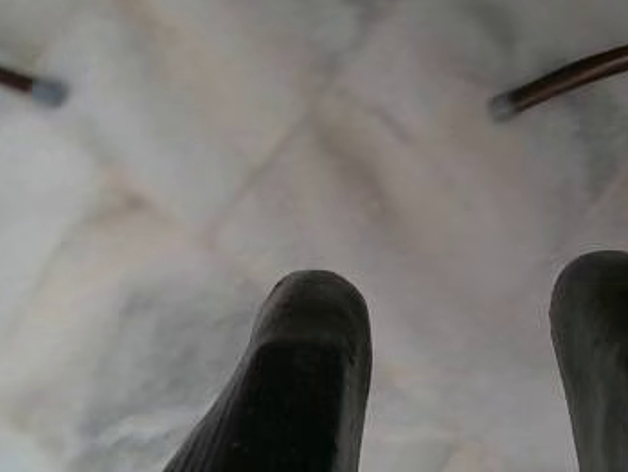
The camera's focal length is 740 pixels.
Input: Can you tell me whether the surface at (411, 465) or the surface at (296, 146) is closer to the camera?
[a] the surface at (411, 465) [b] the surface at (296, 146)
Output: [a]
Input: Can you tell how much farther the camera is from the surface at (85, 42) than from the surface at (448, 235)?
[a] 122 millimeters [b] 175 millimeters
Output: [b]
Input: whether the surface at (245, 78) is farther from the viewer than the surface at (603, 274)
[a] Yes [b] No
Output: [a]
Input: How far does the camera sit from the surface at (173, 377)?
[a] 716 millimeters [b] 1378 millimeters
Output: [a]
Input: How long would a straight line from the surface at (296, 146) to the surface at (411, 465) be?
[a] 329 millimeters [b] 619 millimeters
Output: [a]
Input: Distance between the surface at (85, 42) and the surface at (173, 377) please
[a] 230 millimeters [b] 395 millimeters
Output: [b]
